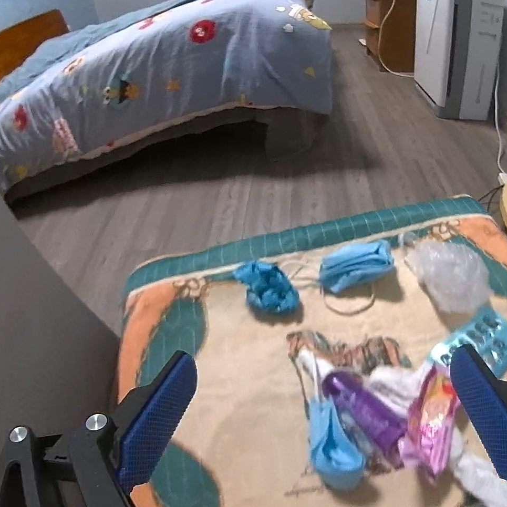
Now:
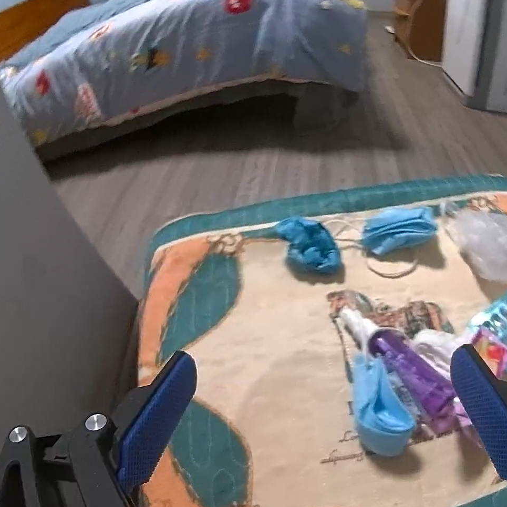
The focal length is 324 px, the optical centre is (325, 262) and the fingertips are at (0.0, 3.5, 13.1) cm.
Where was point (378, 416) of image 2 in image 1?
[331, 455]
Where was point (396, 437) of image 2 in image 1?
[349, 474]
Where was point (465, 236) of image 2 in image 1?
[423, 268]
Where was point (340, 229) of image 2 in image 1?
[296, 270]
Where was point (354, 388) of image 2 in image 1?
[311, 427]
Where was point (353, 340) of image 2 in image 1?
[311, 380]
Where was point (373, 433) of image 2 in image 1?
[326, 470]
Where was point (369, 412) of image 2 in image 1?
[320, 452]
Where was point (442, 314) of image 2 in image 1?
[400, 349]
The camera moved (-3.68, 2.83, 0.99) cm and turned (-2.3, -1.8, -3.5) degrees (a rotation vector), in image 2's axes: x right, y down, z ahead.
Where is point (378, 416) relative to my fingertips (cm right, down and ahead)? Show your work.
In image 1: (331, 455)
Lens distortion: too large to triangulate
Estimated depth: about 21.7 cm
Right of the camera: about 3.9 cm
Down from the camera: about 11.3 cm
From the fingertips = (right, down, depth) - fingertips = (3.9, 11.3, 21.7) - (0.0, 3.5, 13.1) = (3.9, 7.8, 8.6) cm
Would closing now pinch that exact spot? no
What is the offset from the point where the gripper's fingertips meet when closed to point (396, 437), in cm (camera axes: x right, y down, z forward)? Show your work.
In image 1: (349, 474)
Lens distortion: too large to triangulate
Estimated depth: about 19.9 cm
Right of the camera: about 5.0 cm
Down from the camera: about 12.3 cm
From the fingertips = (right, down, depth) - fingertips = (5.0, 12.3, 19.9) - (0.0, 3.5, 13.1) = (5.0, 8.8, 6.8) cm
Would closing now pinch that exact spot? no
